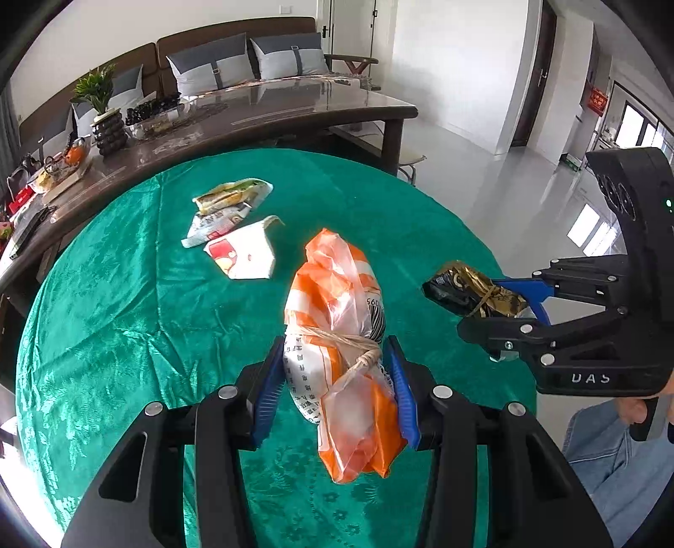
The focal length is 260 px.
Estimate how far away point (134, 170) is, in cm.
34.4
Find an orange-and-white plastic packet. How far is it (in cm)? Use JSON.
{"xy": [345, 394], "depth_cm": 8.7}
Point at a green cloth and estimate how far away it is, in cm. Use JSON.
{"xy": [134, 318], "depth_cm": 19.1}
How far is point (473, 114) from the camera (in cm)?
168.4
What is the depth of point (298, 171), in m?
0.36
